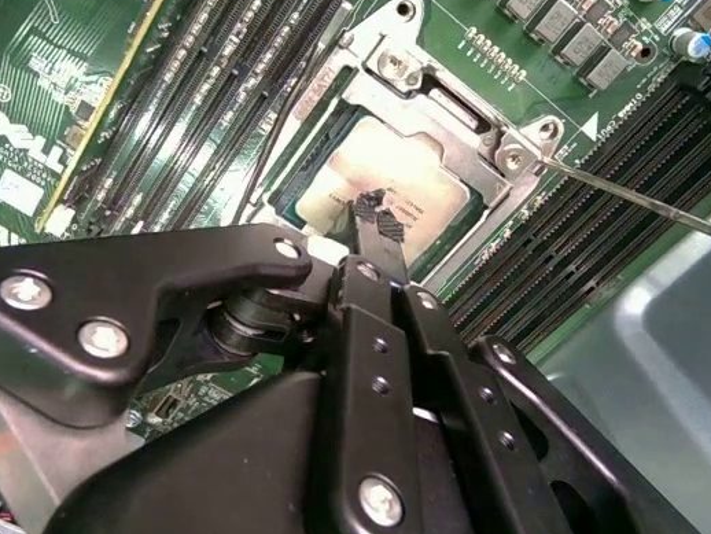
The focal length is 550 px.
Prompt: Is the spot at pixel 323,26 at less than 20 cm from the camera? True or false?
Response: True

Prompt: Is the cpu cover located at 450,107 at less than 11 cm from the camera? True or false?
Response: False

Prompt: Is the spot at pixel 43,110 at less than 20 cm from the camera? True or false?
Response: True

